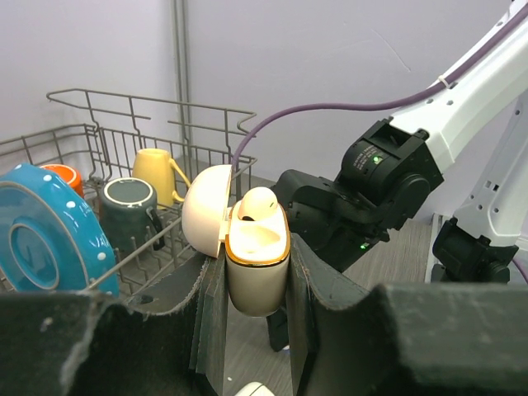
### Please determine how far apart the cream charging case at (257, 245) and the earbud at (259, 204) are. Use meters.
0.016

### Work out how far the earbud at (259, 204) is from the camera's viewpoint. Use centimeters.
11.5

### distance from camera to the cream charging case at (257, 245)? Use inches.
4.2

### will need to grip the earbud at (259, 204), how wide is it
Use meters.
0.013

